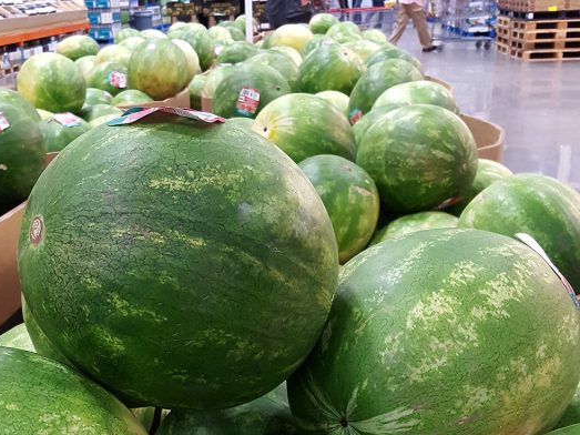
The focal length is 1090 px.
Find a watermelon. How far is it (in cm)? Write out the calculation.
Position in the image: (179, 261)
Endpoints: (26, 212), (327, 310)
Apparent size = sqrt((327 - 26)**2 + (310 - 212)**2) = 317 px
Actual size ~ 28.0 cm
Depth = focal length * actual size / apparent size = 1090 * 28.0 / 317 = 96.3 cm
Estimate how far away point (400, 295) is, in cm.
101.4
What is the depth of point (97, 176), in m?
0.967
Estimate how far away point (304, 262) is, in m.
0.979
